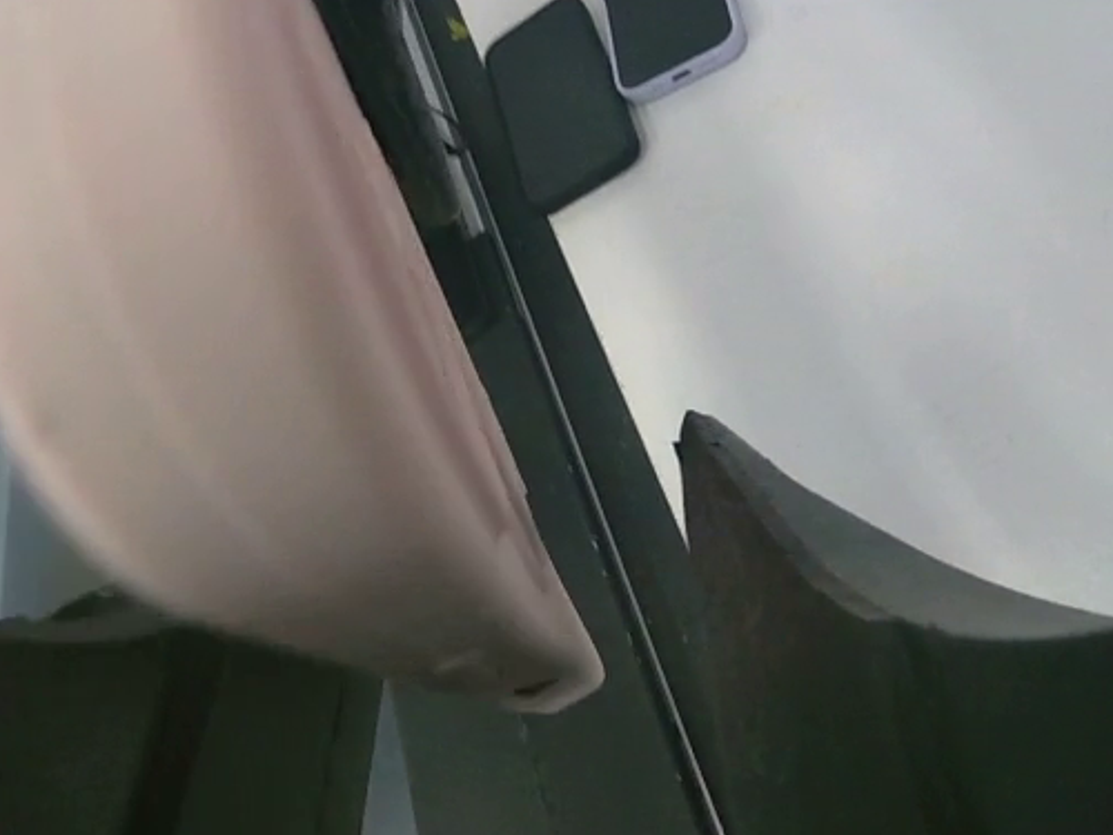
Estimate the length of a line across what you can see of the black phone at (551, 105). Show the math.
Physical size ≈ 7.2 cm
Edges: (506, 123), (614, 80)
Size in the image = sqrt((614 - 506)^2 + (123 - 80)^2) = 116 px
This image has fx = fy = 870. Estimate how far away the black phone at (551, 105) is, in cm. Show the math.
Depth = focal length * physical size / size in the image = 870 * 7.2 / 116 = 54.0 cm
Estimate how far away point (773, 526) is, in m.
0.10
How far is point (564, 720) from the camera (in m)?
0.37
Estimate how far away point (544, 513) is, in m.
0.42
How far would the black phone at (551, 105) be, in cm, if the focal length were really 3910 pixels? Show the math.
Depth = focal length * physical size / size in the image = 3910 * 7.2 / 116 = 242.7 cm
